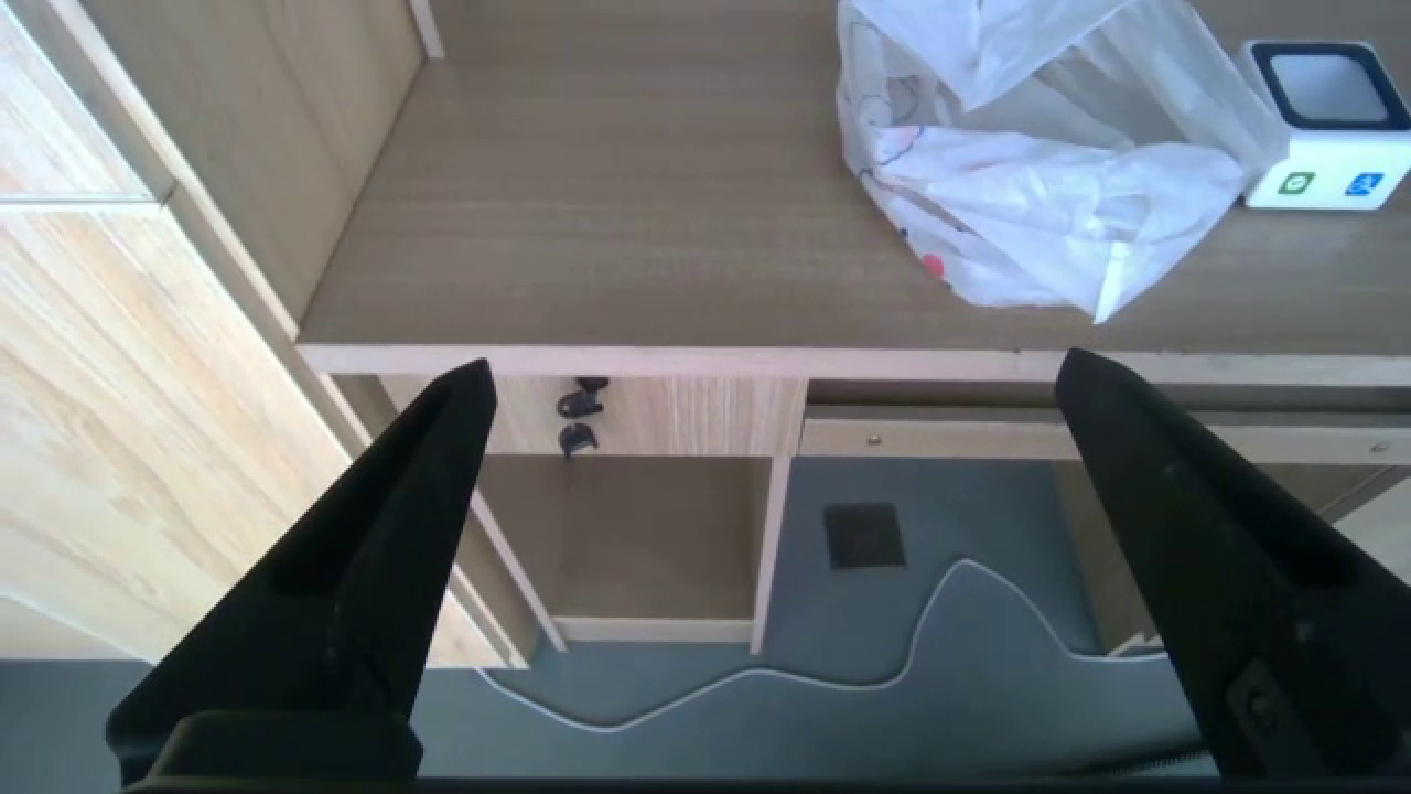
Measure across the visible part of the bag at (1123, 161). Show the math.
True size ≈ 26.9 cm
Edges: (847, 161), (1279, 161)
Size in the image = 1279 − 847 = 432 px
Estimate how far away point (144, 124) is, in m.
0.32
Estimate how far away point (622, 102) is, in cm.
57.7
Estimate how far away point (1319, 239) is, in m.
0.49
